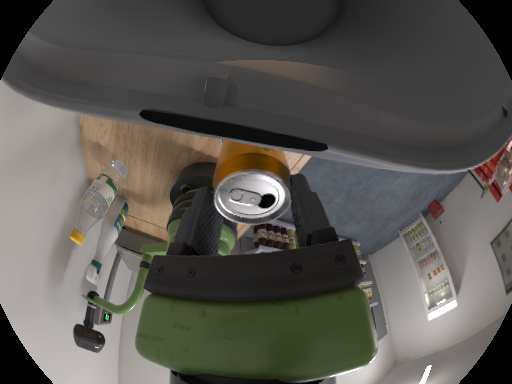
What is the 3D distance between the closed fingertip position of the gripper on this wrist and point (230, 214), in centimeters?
2.6

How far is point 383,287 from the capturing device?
2593 mm

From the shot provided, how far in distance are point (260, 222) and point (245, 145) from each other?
0.067 metres

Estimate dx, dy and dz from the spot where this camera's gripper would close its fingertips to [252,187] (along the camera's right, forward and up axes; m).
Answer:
(0.000, -0.010, 0.009)

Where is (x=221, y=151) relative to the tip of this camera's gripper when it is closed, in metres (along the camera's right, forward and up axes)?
(-0.028, 0.012, 0.042)

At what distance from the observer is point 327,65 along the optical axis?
2.37 inches

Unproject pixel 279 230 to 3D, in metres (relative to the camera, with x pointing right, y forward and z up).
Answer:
(0.249, 1.739, -0.408)

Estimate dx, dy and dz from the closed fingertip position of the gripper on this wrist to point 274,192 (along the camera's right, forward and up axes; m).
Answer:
(0.016, -0.006, 0.005)

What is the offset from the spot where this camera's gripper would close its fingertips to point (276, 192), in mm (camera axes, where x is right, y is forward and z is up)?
(18, -6, 5)

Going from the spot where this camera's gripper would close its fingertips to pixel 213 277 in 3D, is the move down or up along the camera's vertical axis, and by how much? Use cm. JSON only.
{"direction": "down", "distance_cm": 2.8}

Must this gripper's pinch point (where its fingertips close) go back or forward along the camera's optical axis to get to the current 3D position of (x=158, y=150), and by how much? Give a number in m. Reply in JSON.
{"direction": "forward", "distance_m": 0.173}

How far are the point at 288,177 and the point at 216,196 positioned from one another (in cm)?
5.6

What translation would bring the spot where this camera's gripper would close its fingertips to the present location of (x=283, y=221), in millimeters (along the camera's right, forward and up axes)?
(318, 1762, -333)

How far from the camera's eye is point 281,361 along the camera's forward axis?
0.103 ft

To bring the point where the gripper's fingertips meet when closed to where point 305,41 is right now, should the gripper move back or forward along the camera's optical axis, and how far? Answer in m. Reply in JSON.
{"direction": "forward", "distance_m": 0.040}

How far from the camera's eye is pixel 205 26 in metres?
0.096

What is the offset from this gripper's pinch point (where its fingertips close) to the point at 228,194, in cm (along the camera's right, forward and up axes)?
(-1.8, -0.5, 0.4)

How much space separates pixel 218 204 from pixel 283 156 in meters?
0.066

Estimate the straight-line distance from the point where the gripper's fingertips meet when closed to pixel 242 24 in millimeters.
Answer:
245

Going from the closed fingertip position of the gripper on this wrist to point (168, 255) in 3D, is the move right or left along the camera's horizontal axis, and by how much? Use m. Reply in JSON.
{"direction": "left", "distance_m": 0.041}
